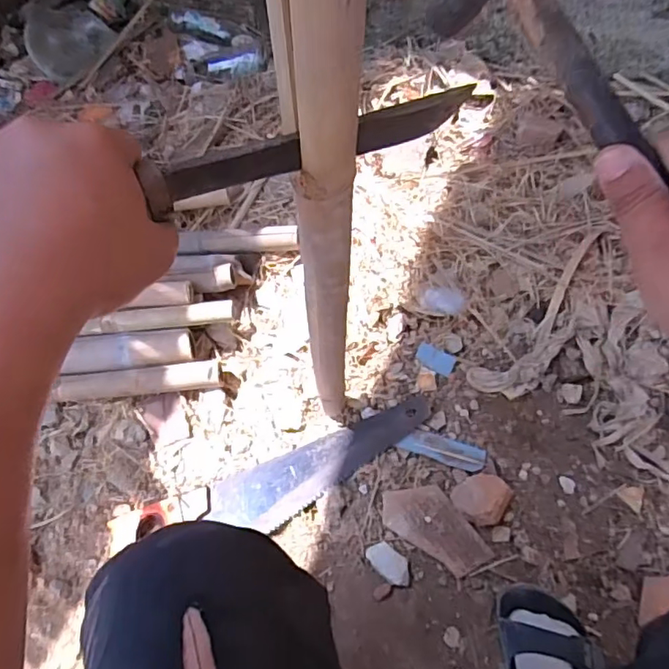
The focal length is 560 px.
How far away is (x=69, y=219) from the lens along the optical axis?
230 millimetres

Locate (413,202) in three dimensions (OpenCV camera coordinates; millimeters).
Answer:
(147, -249, 1064)

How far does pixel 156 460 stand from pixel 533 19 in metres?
0.76

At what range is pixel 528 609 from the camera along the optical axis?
73.4 cm

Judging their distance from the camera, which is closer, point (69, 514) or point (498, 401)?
point (69, 514)

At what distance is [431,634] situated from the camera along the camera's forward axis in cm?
74.8

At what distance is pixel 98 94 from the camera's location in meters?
1.38

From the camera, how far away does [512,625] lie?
0.72 metres

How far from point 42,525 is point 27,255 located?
74.4 cm

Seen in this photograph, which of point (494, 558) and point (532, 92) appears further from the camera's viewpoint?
point (532, 92)

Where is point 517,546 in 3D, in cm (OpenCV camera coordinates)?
(25.0, 29.1, 79.1)

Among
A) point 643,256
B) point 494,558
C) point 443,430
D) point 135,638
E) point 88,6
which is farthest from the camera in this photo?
point 88,6

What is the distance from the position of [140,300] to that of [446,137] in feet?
2.43

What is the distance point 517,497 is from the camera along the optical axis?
834 mm

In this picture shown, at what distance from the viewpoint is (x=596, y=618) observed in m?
0.75

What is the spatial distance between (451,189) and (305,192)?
2.591 ft

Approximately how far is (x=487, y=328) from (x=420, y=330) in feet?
0.35

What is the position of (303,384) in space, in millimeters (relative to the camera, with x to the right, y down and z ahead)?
(-51, 80, 904)

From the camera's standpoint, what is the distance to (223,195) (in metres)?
1.09

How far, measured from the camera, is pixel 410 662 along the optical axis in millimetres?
730

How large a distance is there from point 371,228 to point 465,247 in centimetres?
17.0

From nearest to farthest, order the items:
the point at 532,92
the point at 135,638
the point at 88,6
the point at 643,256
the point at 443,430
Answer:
the point at 643,256
the point at 135,638
the point at 443,430
the point at 532,92
the point at 88,6
